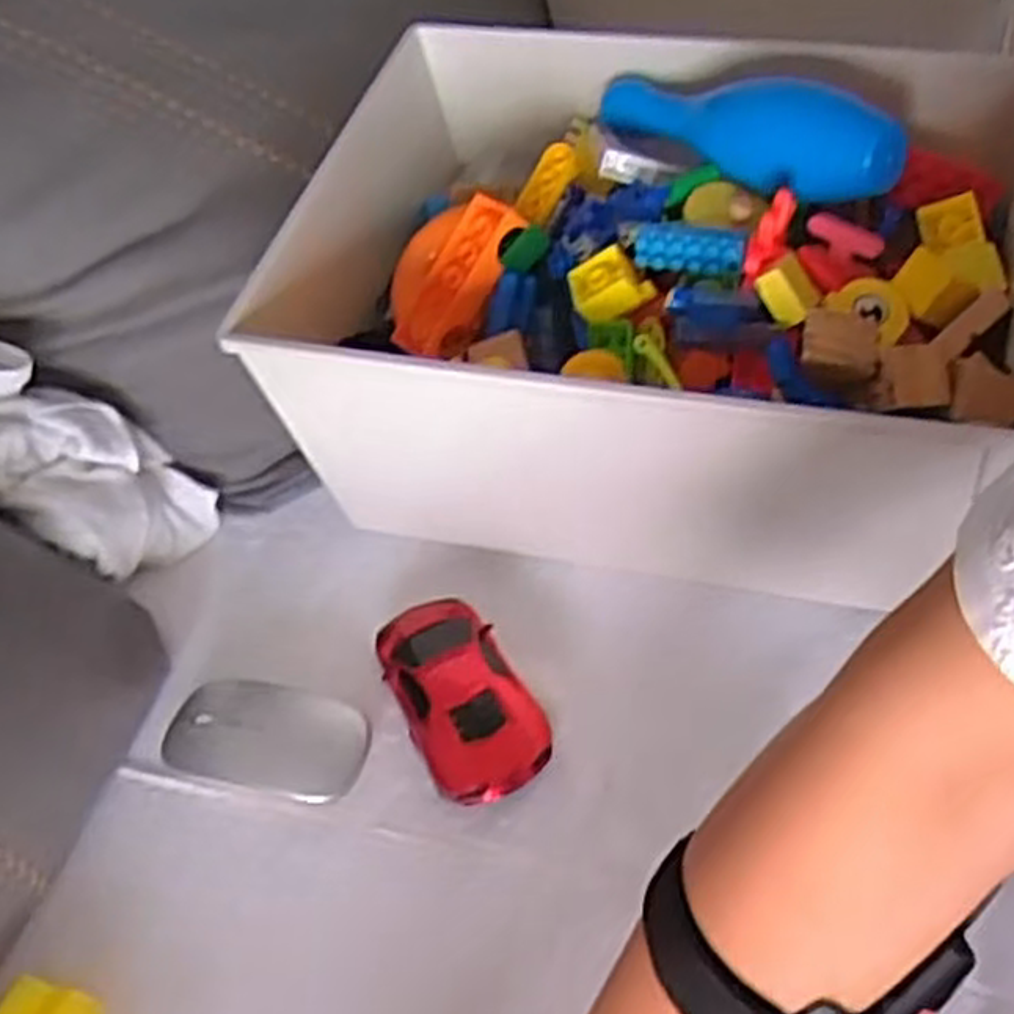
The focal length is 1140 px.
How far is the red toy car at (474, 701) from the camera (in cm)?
60.6
